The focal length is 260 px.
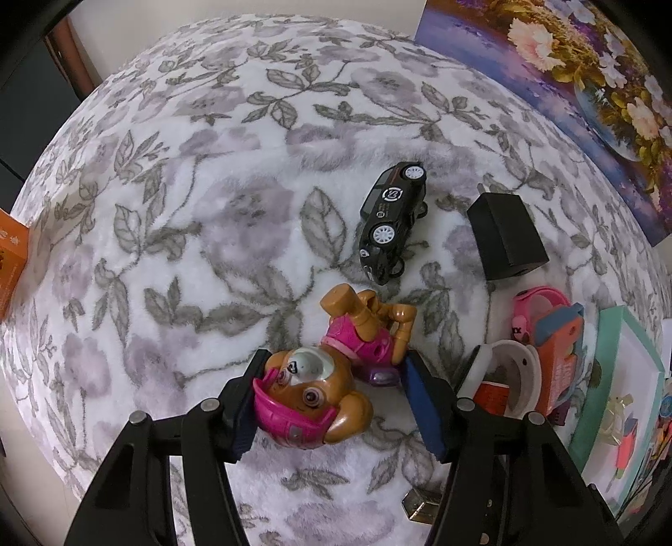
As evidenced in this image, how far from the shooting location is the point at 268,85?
0.177 m

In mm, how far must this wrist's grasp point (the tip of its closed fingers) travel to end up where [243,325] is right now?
51

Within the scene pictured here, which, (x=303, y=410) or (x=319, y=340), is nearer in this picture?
(x=303, y=410)

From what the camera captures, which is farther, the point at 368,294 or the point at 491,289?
the point at 491,289

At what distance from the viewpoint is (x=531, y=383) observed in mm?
103

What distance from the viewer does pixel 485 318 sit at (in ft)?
0.463

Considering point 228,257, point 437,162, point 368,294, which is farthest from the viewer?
point 437,162

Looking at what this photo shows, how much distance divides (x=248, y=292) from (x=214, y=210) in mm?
59

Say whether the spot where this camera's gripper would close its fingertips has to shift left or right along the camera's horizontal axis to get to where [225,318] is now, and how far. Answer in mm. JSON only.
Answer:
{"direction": "left", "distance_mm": 59}

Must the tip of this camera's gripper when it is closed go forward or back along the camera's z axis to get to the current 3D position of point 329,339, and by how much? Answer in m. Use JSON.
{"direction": "back", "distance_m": 0.032}

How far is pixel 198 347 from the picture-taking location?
0.416ft

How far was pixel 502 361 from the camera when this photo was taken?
5.32 inches

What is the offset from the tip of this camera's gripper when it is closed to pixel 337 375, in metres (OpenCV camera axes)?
(0.001, -0.004, -0.044)

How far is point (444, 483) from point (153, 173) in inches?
11.78

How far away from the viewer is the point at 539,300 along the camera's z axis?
13.5 centimetres

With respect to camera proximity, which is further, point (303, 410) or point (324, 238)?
point (324, 238)

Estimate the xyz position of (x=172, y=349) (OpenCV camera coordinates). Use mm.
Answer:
(-94, 35, 125)

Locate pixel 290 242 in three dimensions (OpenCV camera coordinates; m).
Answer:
(-0.025, -0.026, 0.143)

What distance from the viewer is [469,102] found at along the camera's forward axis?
190mm

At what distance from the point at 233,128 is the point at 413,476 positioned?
269 mm

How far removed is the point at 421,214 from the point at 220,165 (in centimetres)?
13.8

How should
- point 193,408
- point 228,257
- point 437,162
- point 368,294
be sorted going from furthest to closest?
point 437,162, point 228,257, point 368,294, point 193,408

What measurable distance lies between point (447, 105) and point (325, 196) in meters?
0.168

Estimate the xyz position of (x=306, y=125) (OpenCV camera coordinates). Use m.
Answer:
(-0.021, -0.123, 0.165)

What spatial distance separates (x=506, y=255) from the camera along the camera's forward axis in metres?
0.122

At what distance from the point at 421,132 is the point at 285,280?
6.19 inches

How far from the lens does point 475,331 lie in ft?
0.456
